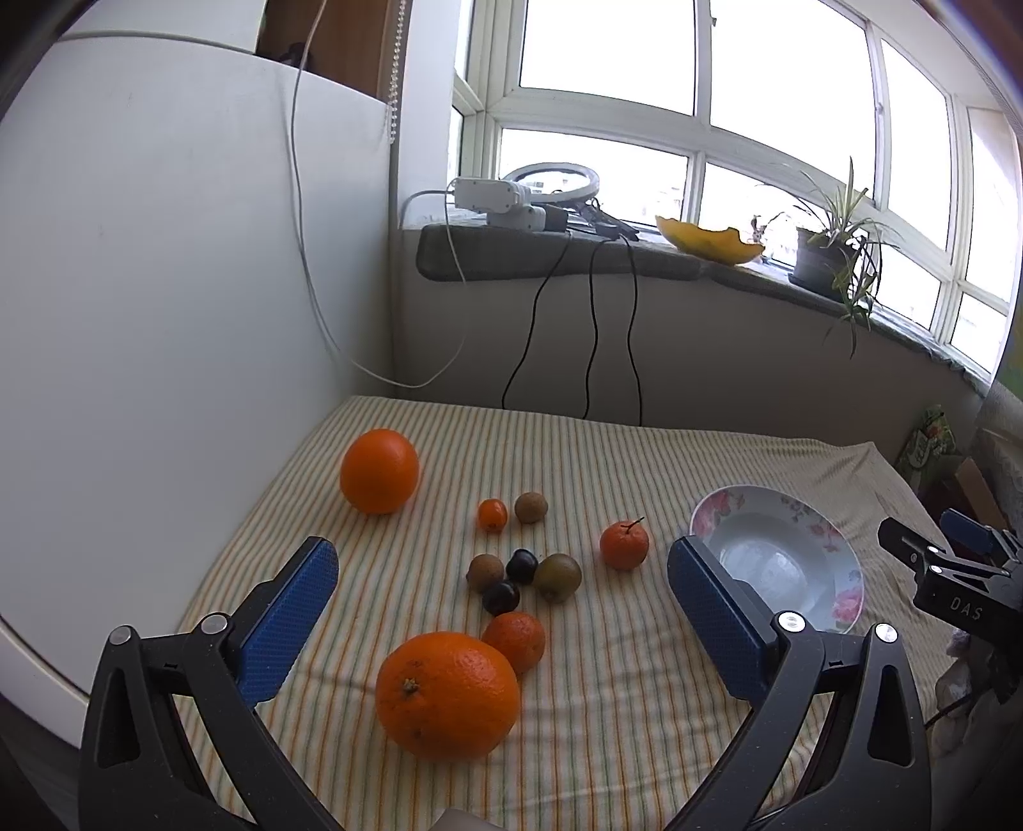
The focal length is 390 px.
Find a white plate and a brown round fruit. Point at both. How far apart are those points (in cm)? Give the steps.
White plate: at (772, 541), depth: about 28.6 cm
Brown round fruit: at (484, 573), depth: about 24.9 cm
Difference in the image plane: about 25.8 cm
Depth difference = 28.6 - 24.9 = 3.7 cm
Distance = sqrt(difference in the image plane^2 + depth difference^2) = sqrt(25.8^2 + 3.7^2) = 26.1 cm
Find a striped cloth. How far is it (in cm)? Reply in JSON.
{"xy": [630, 714], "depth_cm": 17.6}
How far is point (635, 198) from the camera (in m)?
1.106
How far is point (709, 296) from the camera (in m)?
0.509
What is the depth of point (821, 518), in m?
0.272
